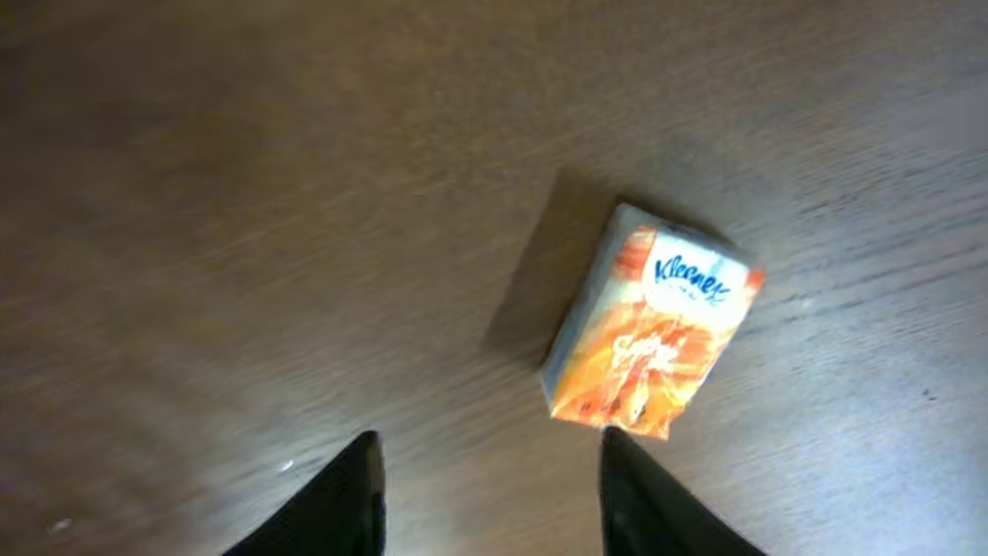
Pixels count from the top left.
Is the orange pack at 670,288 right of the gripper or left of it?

right

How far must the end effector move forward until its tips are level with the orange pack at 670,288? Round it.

7 cm

